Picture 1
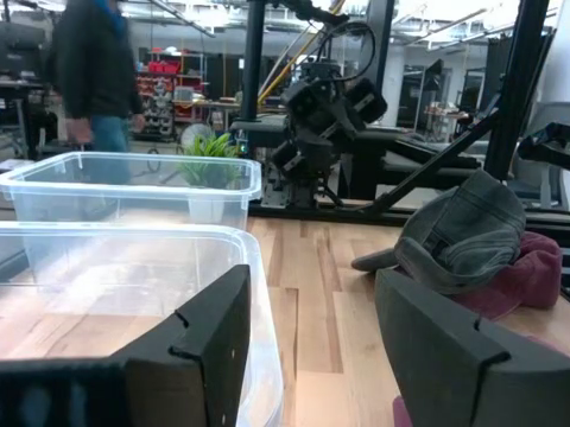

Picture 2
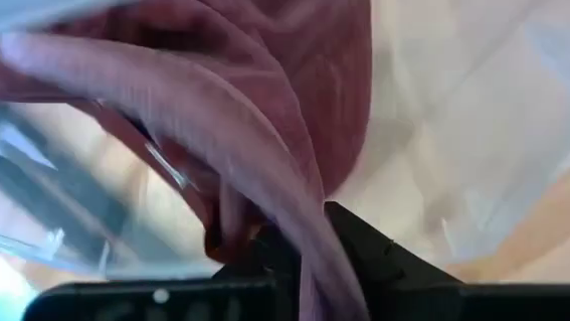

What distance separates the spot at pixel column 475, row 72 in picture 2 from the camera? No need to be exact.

244 millimetres

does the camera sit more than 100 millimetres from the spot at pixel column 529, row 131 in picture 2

yes

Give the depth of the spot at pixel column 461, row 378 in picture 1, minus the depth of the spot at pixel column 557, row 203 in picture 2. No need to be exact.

-191 millimetres

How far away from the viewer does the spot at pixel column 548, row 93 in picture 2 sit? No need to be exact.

238 millimetres

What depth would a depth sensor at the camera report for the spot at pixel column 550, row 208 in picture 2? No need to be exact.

260 millimetres

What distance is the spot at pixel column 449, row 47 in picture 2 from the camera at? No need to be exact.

242 millimetres

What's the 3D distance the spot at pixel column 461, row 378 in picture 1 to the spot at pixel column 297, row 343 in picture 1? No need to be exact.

325 millimetres

